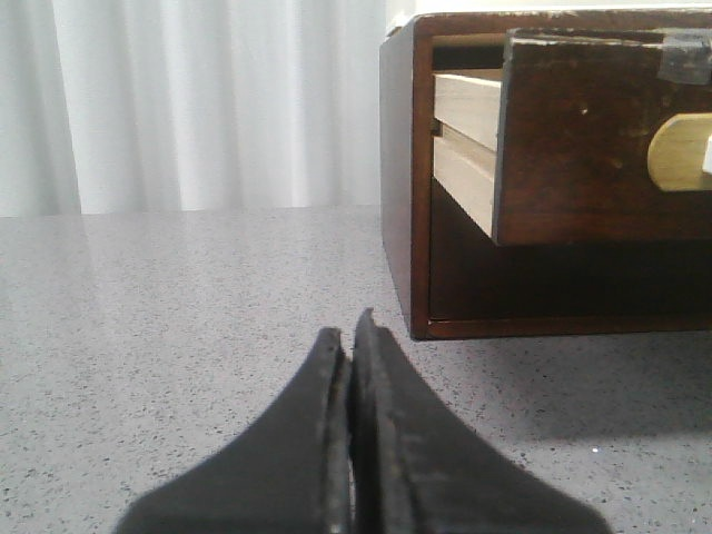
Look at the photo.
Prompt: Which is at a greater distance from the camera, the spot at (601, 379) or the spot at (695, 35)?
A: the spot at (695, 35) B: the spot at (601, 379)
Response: B: the spot at (601, 379)

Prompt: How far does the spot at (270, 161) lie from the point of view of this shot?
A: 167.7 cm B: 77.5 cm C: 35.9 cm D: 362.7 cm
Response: B: 77.5 cm

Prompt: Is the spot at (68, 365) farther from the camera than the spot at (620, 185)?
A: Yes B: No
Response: A: Yes

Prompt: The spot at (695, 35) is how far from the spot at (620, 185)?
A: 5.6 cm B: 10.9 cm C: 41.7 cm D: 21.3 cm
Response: A: 5.6 cm

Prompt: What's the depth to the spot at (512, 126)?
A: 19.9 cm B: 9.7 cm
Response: A: 19.9 cm

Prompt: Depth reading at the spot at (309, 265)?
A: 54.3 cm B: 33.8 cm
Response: A: 54.3 cm

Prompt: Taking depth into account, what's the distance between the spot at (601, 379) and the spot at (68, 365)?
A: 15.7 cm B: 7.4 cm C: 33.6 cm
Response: C: 33.6 cm

